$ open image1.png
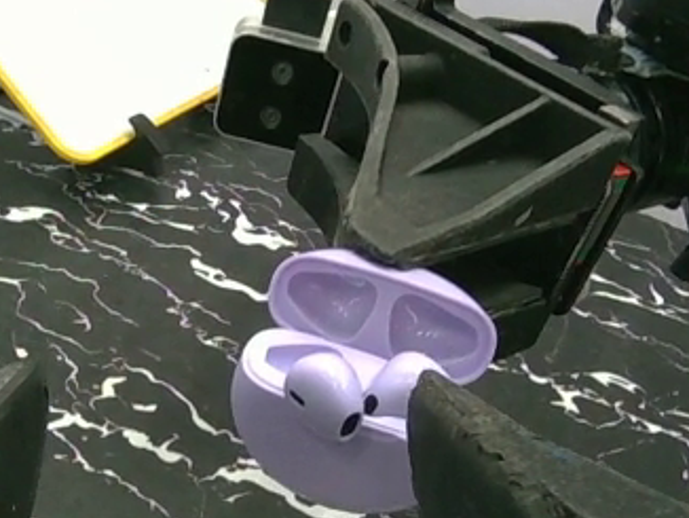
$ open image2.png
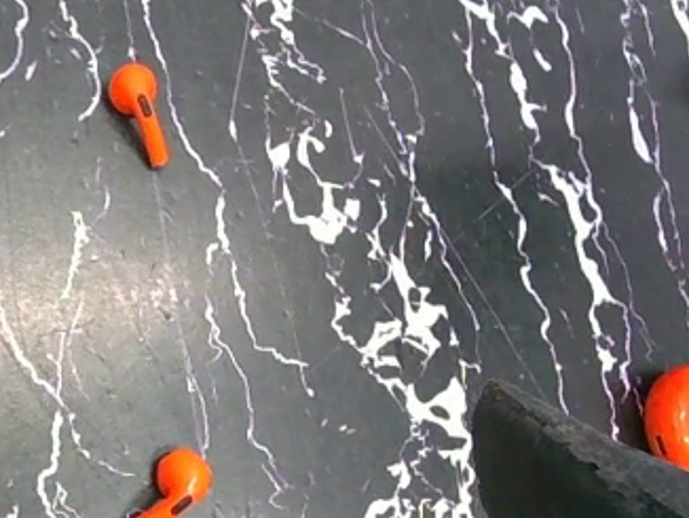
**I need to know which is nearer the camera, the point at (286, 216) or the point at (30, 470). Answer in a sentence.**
Of the point at (286, 216) and the point at (30, 470), the camera is closer to the point at (30, 470).

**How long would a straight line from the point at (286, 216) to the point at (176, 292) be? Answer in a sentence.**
A string stretched from the point at (286, 216) to the point at (176, 292) would measure 5.1 centimeters.

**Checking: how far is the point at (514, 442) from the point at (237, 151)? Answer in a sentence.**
The Euclidean distance from the point at (514, 442) to the point at (237, 151) measures 18.2 centimeters.

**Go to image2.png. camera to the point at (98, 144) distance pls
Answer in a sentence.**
The z-distance from the camera to the point at (98, 144) is 25.8 centimeters.

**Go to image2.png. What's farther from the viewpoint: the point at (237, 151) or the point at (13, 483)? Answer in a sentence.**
Looking at the point at (237, 151) and the point at (13, 483), the one further back is the point at (237, 151).

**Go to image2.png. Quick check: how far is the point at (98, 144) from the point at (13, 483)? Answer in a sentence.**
Between the point at (98, 144) and the point at (13, 483), the distance is 10.7 centimeters.

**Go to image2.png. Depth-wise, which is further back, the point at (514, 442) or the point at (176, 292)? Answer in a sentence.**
In terms of distance to the camera, between the point at (514, 442) and the point at (176, 292) the larger belongs to the point at (176, 292).

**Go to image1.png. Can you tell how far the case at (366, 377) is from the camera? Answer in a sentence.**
The case at (366, 377) is at a depth of 16.6 centimeters.

